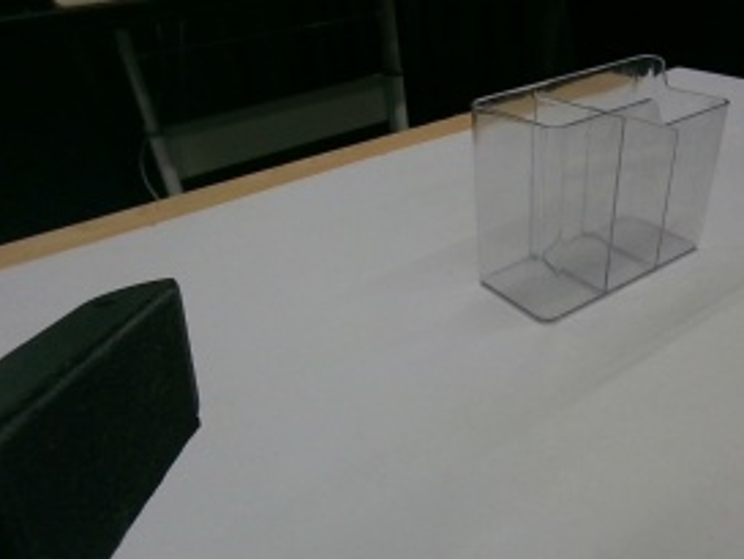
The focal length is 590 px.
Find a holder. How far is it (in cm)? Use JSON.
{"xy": [595, 143], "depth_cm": 26.3}
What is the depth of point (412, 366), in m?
0.290
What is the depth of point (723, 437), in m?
0.237
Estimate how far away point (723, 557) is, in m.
0.195
